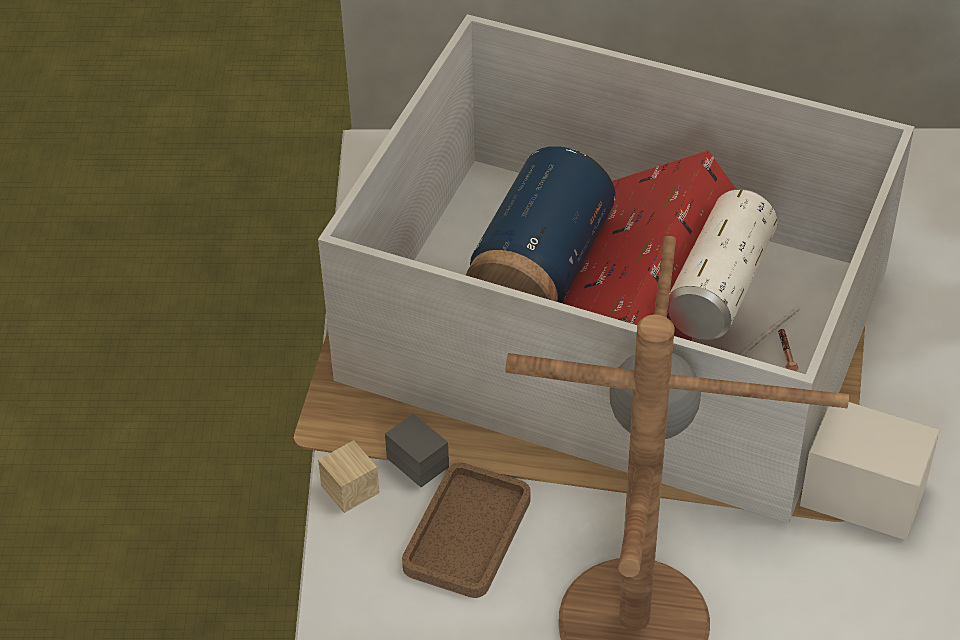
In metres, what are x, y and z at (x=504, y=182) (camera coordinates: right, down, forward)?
(0.023, -0.128, 1.807)

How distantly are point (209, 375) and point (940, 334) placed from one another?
1451mm

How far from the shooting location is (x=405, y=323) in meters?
1.556

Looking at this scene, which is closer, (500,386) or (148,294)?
(500,386)

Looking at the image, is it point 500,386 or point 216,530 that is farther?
point 216,530

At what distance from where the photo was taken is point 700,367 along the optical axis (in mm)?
1452

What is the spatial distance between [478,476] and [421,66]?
0.589 metres

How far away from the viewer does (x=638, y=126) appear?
1714mm

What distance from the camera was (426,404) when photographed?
5.321 ft

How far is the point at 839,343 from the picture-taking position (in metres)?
1.520

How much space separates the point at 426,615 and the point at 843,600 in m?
0.321

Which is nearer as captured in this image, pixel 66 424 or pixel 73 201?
pixel 66 424

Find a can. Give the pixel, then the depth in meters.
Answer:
(722, 264), 1.501 meters

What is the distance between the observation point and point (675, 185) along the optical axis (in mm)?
1598

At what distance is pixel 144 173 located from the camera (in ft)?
10.451

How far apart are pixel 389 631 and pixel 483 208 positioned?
46.0cm

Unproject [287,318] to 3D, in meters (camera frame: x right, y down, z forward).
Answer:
(-0.293, -0.002, 2.962)

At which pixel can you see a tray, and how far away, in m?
(466, 530), 1.542 m

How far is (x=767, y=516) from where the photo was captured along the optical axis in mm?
1546
